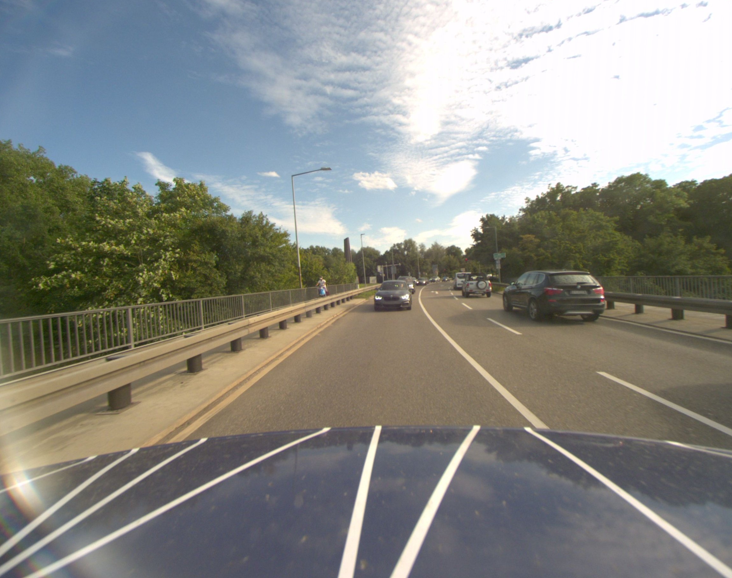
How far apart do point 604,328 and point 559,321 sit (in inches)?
58.7

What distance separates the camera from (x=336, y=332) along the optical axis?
30.1 feet

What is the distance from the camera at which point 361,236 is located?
44.0m

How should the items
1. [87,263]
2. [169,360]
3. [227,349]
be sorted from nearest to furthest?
[169,360]
[227,349]
[87,263]

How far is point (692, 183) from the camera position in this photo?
1746 inches

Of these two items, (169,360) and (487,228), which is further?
(487,228)

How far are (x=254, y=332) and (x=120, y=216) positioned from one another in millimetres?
13971

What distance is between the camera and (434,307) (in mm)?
14942

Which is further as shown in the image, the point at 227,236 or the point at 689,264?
the point at 689,264

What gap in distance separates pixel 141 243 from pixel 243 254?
730 centimetres

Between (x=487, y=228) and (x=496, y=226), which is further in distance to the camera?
(x=487, y=228)

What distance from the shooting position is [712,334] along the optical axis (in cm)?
648

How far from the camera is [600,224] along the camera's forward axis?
34675 mm

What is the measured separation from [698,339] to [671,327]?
4.59ft

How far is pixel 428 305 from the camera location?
53.2 ft

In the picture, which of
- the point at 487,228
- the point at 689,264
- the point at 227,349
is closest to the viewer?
the point at 227,349

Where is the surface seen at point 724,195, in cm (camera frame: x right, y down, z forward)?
(5586, -1450, 4235)

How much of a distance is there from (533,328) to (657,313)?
15.1 feet

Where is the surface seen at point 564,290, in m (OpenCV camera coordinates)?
(5.73, 0.05, 8.10)

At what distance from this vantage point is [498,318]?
10.7 meters

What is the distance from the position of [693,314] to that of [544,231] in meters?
32.6

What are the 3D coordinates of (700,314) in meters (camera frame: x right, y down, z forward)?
(8.08, 0.61, 6.66)

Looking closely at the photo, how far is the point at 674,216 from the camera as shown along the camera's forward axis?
41.1 m
